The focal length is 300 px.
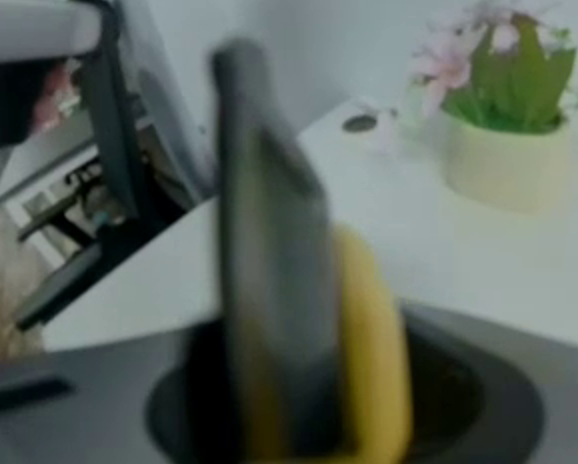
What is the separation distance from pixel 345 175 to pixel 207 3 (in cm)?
53.8

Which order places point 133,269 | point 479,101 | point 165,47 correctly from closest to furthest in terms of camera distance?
point 479,101, point 133,269, point 165,47

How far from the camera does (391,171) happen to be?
34.4 centimetres

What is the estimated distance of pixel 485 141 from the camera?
0.217 meters

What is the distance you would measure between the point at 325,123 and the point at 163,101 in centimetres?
50.1

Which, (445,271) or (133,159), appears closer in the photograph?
(445,271)

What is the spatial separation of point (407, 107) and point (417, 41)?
0.115 meters

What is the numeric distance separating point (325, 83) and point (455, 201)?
1.396 ft

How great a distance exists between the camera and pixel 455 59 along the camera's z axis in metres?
0.181

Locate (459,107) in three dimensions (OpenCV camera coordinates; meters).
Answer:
(0.157, -0.111, 0.232)

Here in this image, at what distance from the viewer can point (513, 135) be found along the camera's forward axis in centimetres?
19.7

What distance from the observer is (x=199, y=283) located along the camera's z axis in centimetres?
31.2

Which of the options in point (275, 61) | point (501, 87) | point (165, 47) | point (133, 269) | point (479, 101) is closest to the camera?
point (501, 87)

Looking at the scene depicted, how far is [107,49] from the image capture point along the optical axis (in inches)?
21.25

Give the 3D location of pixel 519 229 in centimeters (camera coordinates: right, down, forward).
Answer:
(19.9, 0.7, 22.1)

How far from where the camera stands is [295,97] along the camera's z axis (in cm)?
67.3

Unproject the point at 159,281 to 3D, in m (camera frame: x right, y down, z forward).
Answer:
(-0.141, 0.056, 0.333)

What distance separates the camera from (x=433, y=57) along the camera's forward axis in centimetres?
19.4

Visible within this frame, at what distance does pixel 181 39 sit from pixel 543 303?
73.3 centimetres

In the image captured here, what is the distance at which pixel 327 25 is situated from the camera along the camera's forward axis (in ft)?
1.544

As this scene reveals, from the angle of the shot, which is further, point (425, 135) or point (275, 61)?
point (275, 61)

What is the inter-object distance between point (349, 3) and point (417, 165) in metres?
0.323
